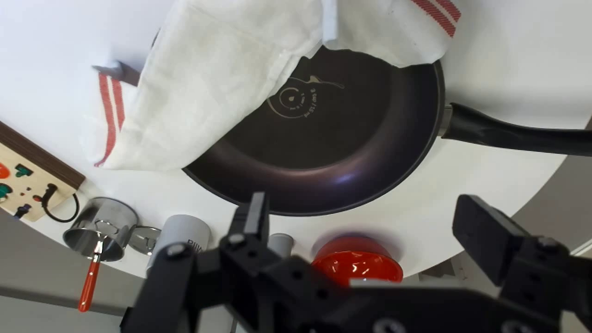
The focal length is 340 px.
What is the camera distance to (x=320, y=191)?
47.2 cm

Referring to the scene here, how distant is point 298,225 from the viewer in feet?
1.897

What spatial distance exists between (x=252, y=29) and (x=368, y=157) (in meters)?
0.213

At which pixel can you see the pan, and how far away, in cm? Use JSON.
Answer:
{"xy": [356, 134], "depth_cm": 42.9}

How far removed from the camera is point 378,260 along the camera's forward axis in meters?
0.563

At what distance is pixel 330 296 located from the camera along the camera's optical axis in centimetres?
8.4

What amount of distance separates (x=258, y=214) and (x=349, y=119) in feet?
0.992

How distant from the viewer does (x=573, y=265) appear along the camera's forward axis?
0.367 feet

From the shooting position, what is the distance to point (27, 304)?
1375 millimetres

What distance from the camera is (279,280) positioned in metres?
0.089

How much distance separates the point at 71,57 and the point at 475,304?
46.2 cm

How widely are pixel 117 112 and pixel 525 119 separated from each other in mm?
469

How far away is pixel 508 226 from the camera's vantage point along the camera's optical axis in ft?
0.420

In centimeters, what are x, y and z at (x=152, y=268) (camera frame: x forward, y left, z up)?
(10.1, 4.2, -3.0)

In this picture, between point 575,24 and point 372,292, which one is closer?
point 372,292

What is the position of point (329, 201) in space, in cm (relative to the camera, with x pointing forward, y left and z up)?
(46.4, -4.7, -4.8)

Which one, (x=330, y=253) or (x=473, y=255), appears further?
(x=330, y=253)

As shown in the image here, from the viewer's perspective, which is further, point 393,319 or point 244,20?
point 244,20

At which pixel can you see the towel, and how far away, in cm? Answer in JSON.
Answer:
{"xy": [231, 79], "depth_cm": 36.0}
